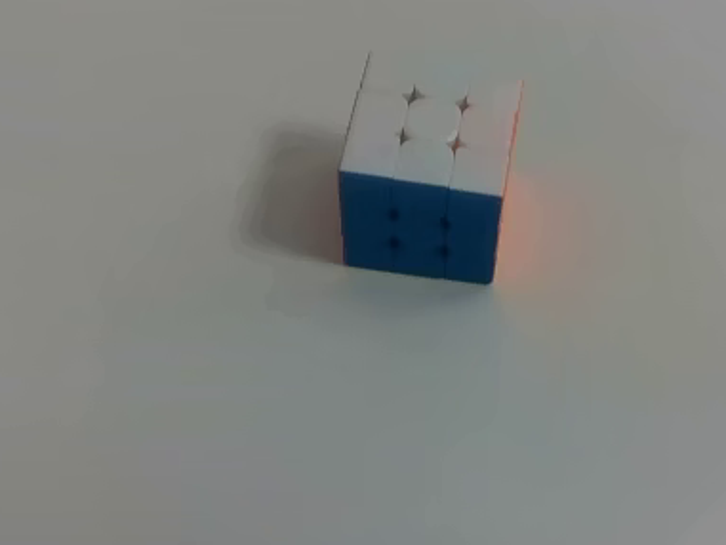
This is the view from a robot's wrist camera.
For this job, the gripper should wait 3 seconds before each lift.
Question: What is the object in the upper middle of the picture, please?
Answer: It is a Rubik's-style puzzle cube.

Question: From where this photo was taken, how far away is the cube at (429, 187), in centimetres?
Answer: Approx. 38.2 centimetres

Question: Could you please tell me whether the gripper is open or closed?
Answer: I'm afraid I can't tell, as no part of the gripper is visible in the photo.

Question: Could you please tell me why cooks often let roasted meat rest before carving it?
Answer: Resting helps the meat hold on to its juices when it is cut.

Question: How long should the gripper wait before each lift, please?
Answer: 3 seconds.

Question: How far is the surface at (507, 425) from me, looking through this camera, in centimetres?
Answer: Approx. 39.4 centimetres

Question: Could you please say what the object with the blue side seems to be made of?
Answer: It seems to be made of plastic.

